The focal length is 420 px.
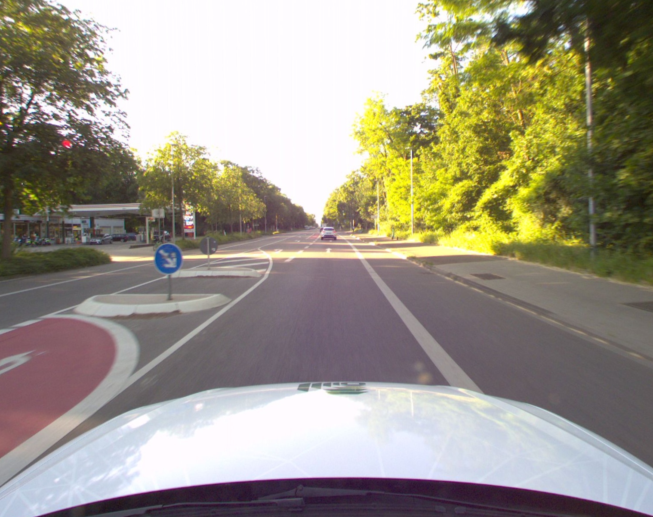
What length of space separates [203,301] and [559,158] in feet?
39.1

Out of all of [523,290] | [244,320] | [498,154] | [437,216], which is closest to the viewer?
[244,320]

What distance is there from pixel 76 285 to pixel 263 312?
7618 mm

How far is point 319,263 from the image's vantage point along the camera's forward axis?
57.3 feet

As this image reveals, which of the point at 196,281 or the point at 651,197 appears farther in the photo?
the point at 196,281

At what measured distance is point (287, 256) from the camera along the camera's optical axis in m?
21.9

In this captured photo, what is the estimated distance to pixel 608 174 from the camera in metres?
10.9

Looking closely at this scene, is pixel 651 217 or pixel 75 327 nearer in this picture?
pixel 75 327

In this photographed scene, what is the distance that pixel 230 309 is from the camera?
7923 mm

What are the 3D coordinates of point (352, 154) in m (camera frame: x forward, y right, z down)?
(70.91, 4.63, -17.90)

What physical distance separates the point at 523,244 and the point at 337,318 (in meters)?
11.2

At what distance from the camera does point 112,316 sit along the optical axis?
24.0 feet

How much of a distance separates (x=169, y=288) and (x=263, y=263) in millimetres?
7103

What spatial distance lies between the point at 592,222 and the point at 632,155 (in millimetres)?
2903

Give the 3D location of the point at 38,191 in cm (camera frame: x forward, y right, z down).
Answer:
(1917, -1338, -309)

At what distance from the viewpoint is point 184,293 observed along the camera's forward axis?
874cm

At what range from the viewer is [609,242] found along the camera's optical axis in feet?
39.5

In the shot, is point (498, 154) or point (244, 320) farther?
point (498, 154)

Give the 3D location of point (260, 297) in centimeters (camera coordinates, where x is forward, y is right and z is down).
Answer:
(924, -145, 82)

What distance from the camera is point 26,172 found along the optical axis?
50.9ft

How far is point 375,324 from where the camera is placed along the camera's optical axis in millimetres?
6675

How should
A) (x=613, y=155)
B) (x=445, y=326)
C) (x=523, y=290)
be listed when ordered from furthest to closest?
(x=613, y=155), (x=523, y=290), (x=445, y=326)

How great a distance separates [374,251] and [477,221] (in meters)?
7.16
